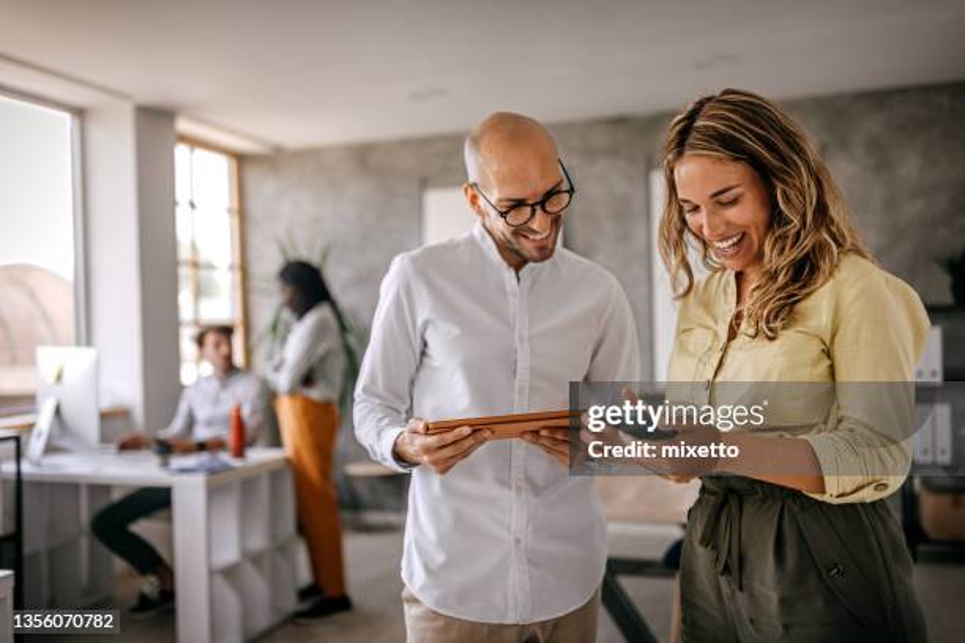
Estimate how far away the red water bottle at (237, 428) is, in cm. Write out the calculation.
Edge pixels: (236, 404), (236, 458)
Real size ≈ 24.4 cm
Apparent size = 458 - 404 = 54 px
Focal length ≈ 840 px
Distance from the camera = focal length · real size / apparent size = 840 · 24.4 / 54 = 379.6 cm
